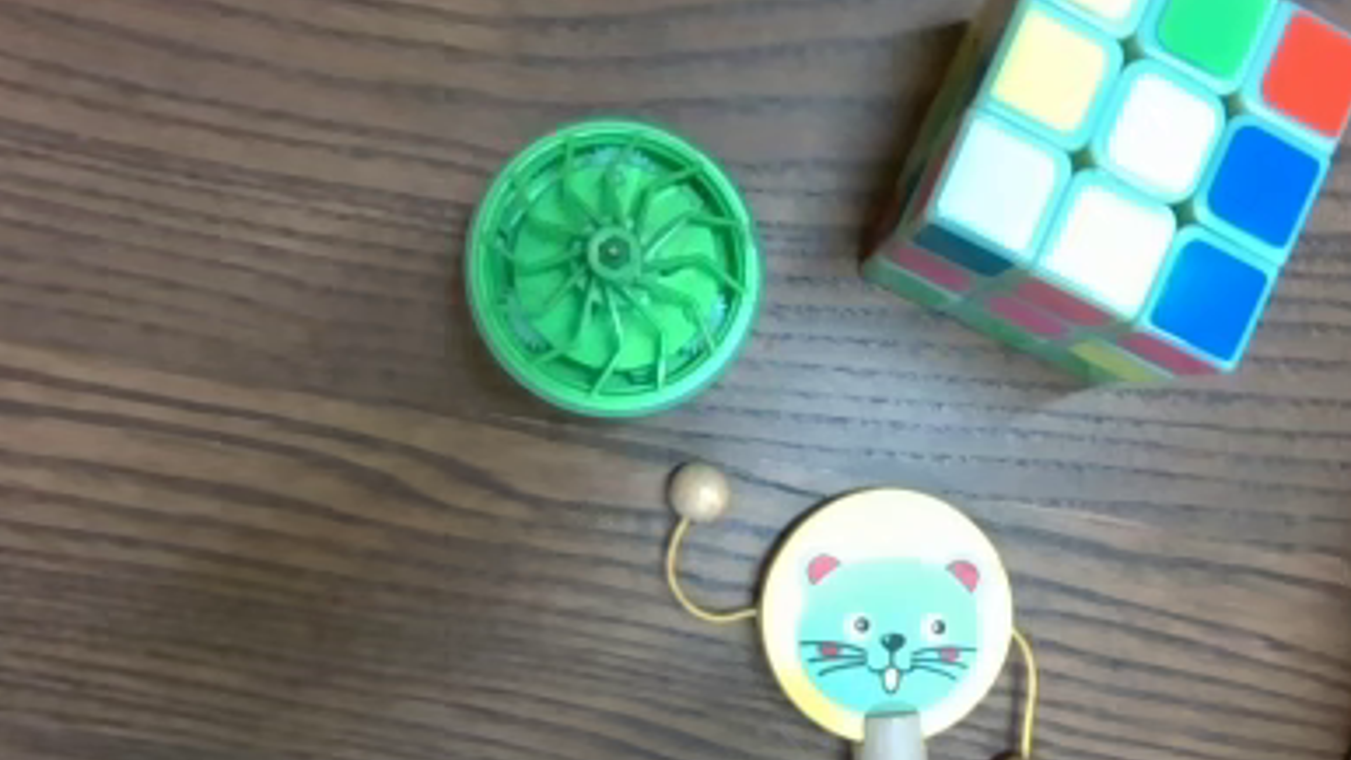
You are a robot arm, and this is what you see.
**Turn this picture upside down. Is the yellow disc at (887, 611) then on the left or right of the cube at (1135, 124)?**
Right

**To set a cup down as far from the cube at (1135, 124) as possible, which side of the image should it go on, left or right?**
Left

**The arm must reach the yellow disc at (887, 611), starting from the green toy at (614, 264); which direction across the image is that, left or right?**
Right

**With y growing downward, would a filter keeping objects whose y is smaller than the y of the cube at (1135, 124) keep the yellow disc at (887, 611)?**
No

